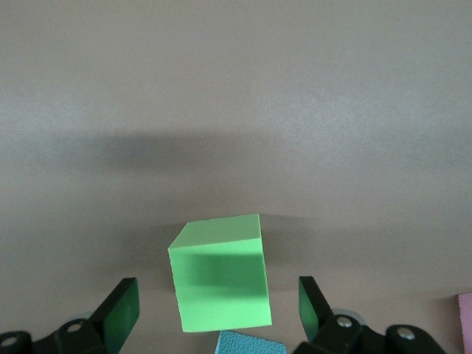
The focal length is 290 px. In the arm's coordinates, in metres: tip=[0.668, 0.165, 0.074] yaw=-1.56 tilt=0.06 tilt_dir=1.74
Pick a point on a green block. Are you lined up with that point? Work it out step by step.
Green block: at (217, 254)
Going straight down, the gripper lands at: (221, 270)
Error right in the picture: about -0.003 m
Error up in the picture: about 0.010 m
Picture right, in the arm's axes = (cos(yaw), sin(yaw)) = (cos(-1.56), sin(-1.56)) = (0.011, -1.000)
Picture up, in the arm's axes = (-sin(yaw), cos(yaw)) = (1.000, 0.011)
Move = error right * picture right + error up * picture up = -0.003 * (0.011, -1.000) + 0.010 * (1.000, 0.011) = (0.010, 0.003) m
New position = tip + move = (0.668, 0.165) + (0.010, 0.003) = (0.678, 0.168) m
Length of the move = sqrt(0.010^2 + 0.003^2) = 0.010 m
Lined up (within 0.02 m)? 0.010 < 0.02, so yes
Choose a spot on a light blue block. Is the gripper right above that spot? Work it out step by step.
Light blue block: at (231, 342)
Going straight down, the gripper lands at: (221, 270)
Error right in the picture: about 0.001 m
Error up in the picture: about -0.088 m
Picture right, in the arm's axes = (cos(yaw), sin(yaw)) = (cos(-1.56), sin(-1.56)) = (0.011, -1.000)
Picture up, in the arm's axes = (-sin(yaw), cos(yaw)) = (1.000, 0.011)
Move = error right * picture right + error up * picture up = 0.001 * (0.011, -1.000) + (-0.088) * (1.000, 0.011) = (-0.088, -0.002) m
New position = tip + move = (0.668, 0.165) + (-0.088, -0.002) = (0.580, 0.163) m
Length of the move = sqrt((-0.088)^2 + (-0.002)^2) = 0.088 m
Lined up (within 0.02 m)? 0.088 >= 0.02, so no
